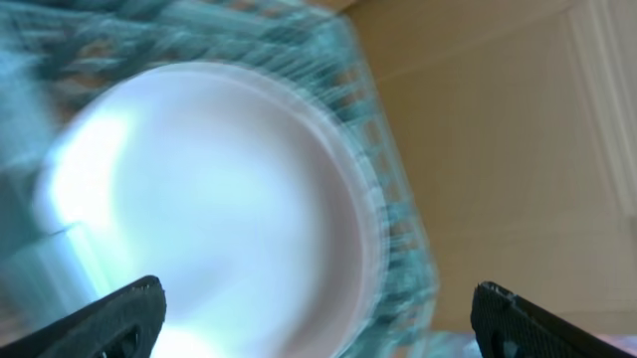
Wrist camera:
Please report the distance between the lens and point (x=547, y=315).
Roughly 7.1 cm
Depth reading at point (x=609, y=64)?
Roughly 46.0 cm
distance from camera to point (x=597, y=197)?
Roughly 50.1 cm
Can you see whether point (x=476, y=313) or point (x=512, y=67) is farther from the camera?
Point (x=512, y=67)
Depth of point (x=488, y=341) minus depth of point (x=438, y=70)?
Roughly -51.4 cm
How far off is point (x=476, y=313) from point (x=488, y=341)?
Roughly 0.9 cm
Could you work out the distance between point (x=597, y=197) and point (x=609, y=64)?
Roughly 19.9 cm
